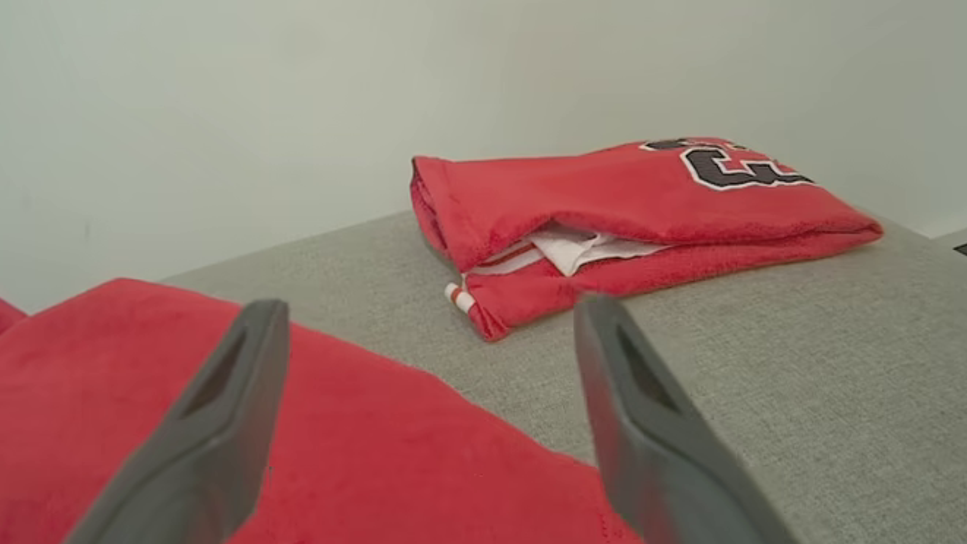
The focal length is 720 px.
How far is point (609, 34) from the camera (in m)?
0.632
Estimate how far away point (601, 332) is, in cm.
10.0
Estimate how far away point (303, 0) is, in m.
0.566
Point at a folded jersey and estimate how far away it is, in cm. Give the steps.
Position in the image: (632, 208)
Edges: (437, 250), (872, 219)
Span in the image = √((872 - 437)² + (250 - 219)²) = 436 px
Actual span ≈ 21.2 cm
Depth = focal length · actual span / span in the image = 720 · 21.2 / 436 = 35.0 cm
